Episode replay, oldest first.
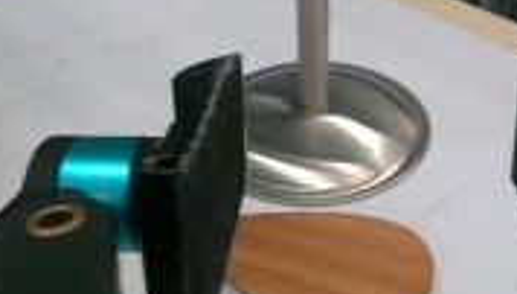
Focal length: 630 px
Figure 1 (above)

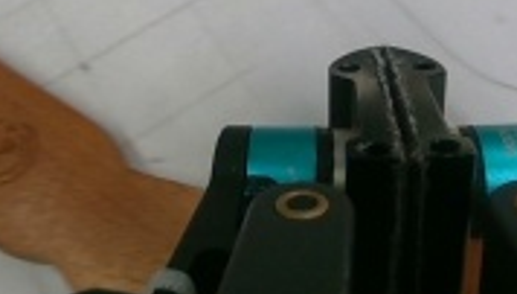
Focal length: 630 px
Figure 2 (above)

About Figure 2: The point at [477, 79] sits 11 cm from the camera.
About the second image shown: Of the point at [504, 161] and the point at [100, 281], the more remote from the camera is the point at [100, 281].
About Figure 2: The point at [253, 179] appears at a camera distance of 8 cm.
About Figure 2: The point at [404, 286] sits 8 cm from the camera.
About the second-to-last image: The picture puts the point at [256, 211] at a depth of 35 cm.
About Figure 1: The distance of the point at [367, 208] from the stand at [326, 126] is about 7 cm.
